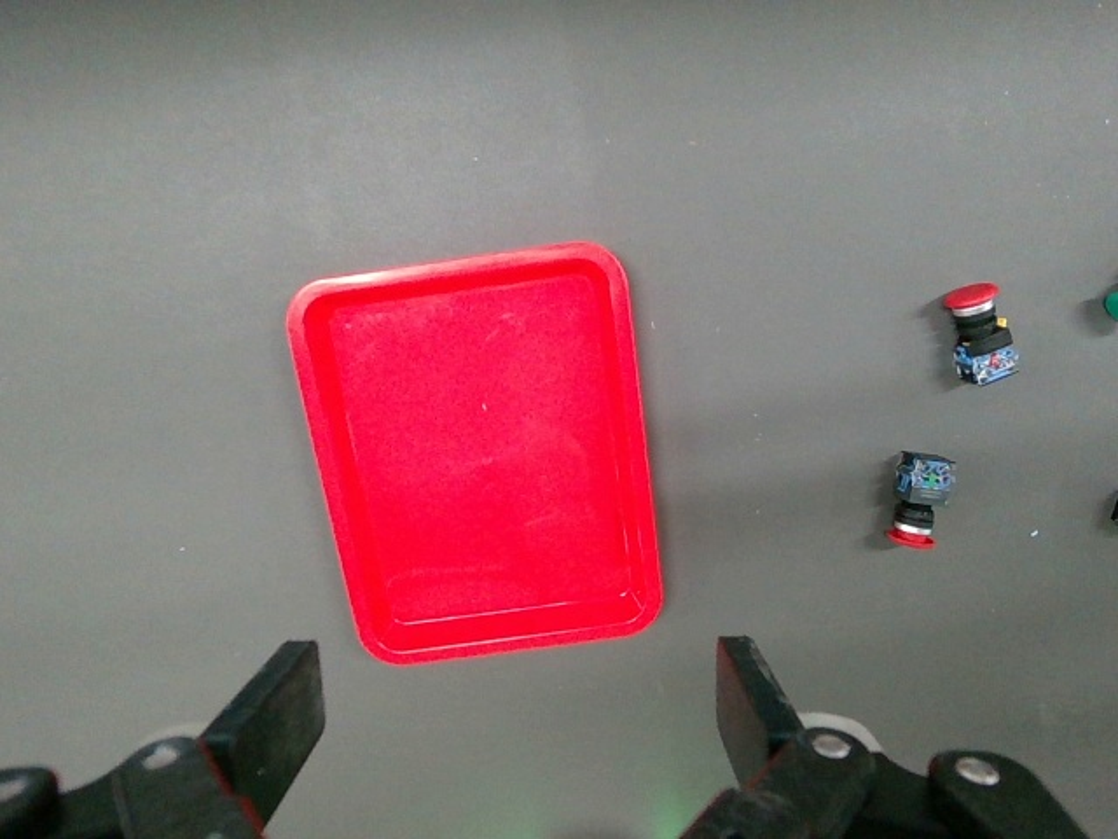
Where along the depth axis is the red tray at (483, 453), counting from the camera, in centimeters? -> Somewhere near 57.0 cm.
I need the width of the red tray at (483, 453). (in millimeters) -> Probably around 267 mm.
